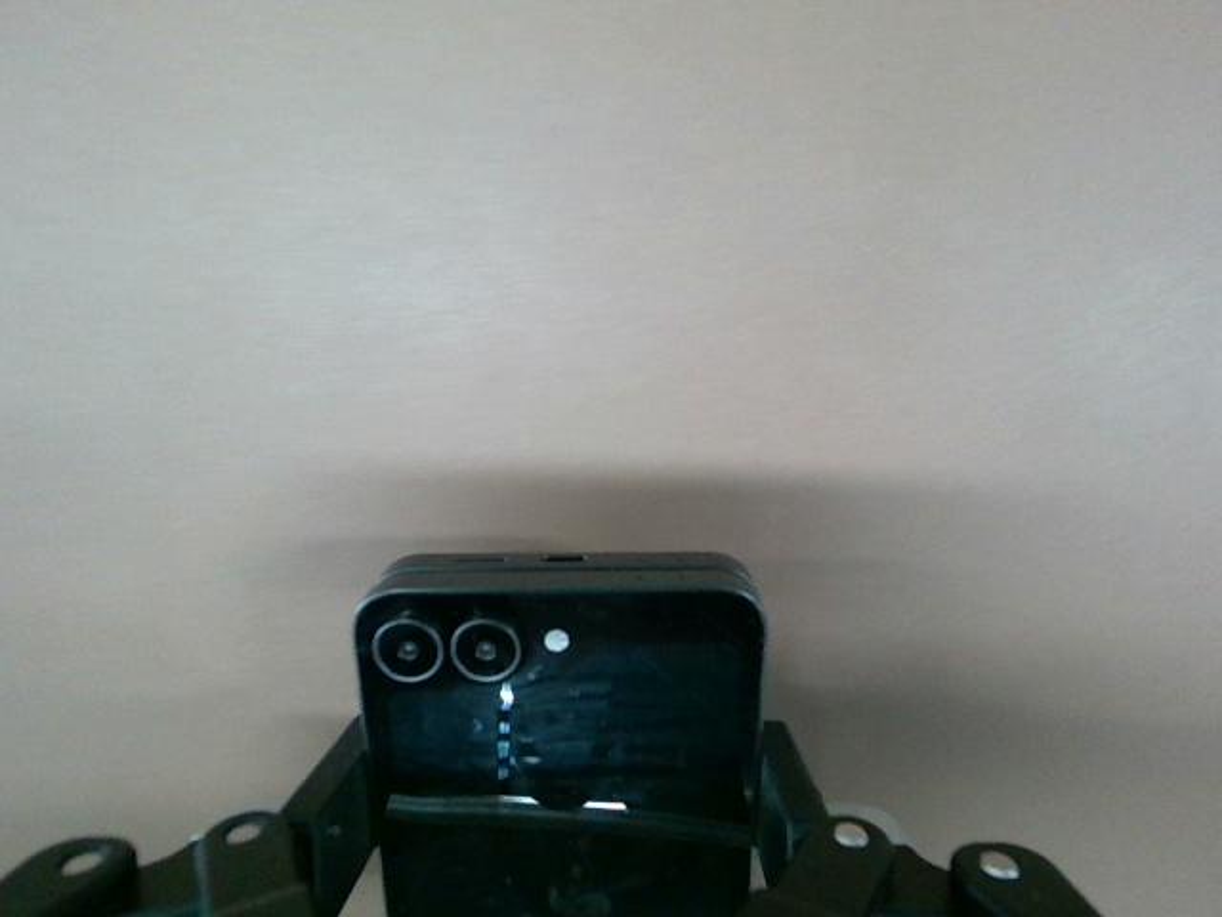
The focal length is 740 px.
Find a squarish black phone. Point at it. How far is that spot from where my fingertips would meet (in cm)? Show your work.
Where the fingertips would meet: pixel (570, 746), depth ≈ 16.4 cm
Squarish black phone: pixel (562, 702), depth ≈ 12.9 cm
Ahead = object depth − fingertip depth = 12.9 − 16.4 = -3.5 cm
Right of the fingertips ≈ 0.1 cm
Down from the fingertips ≈ -2.1 cm
Straight-line distance = √(ahead² + right² + down²) = √((-3.5)² + 0.1² + (-2.1)²) = 4.1 cm
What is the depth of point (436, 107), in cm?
16.3
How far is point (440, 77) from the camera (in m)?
0.16
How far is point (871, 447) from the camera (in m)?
0.18
